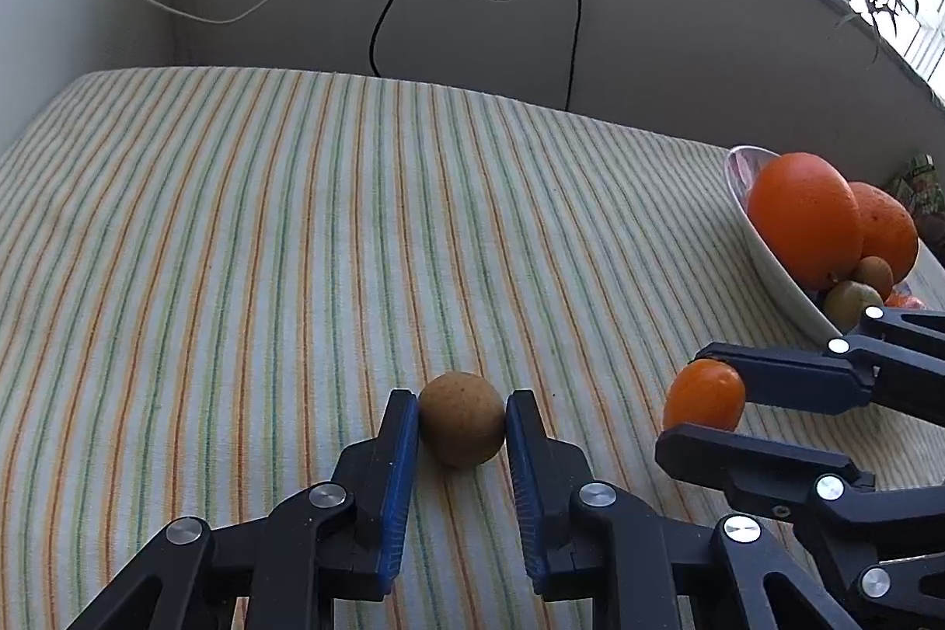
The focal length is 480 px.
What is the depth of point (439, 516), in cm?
11.6
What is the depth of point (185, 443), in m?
0.108
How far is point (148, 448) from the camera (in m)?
0.104
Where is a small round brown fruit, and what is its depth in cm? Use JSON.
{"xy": [462, 418], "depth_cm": 11.8}
